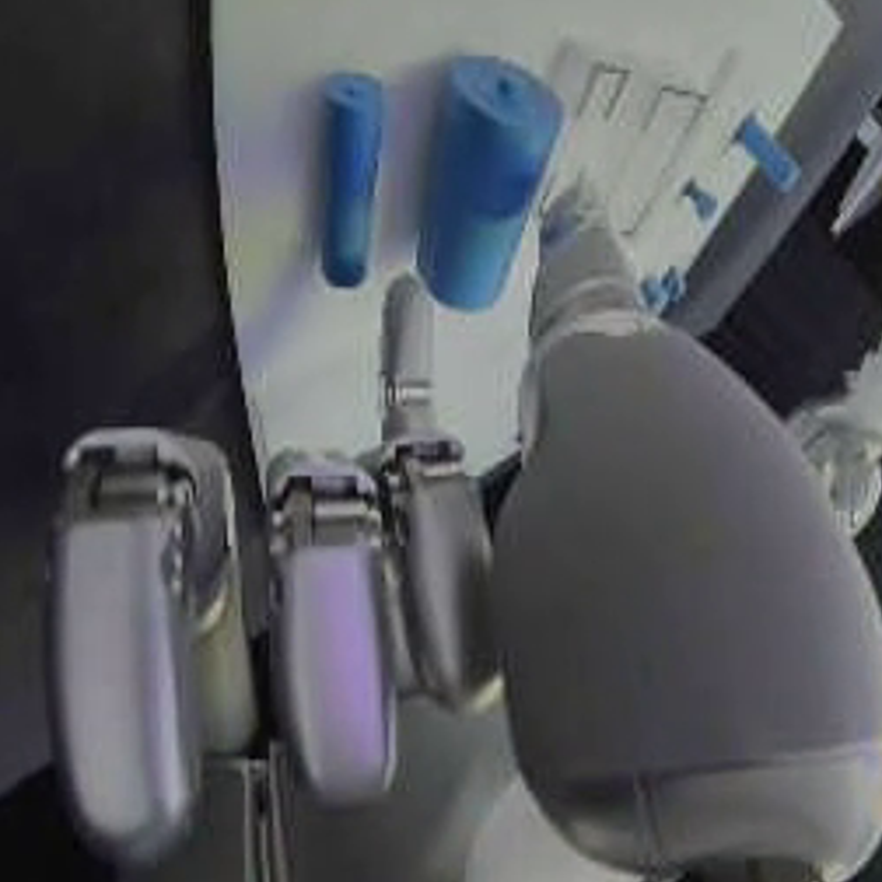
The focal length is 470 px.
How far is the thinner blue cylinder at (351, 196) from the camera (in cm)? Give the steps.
Actual size ≈ 4.9 cm
Endpoints: (351, 75), (351, 288)
Size in pixels = 288 − 75 = 213 px
Distance from the camera = focal length × actual size ÷ size in pixels = 470 × 4.9 ÷ 213 = 10.8 cm
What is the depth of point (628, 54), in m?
0.16
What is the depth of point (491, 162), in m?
0.12
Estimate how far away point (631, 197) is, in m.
0.20
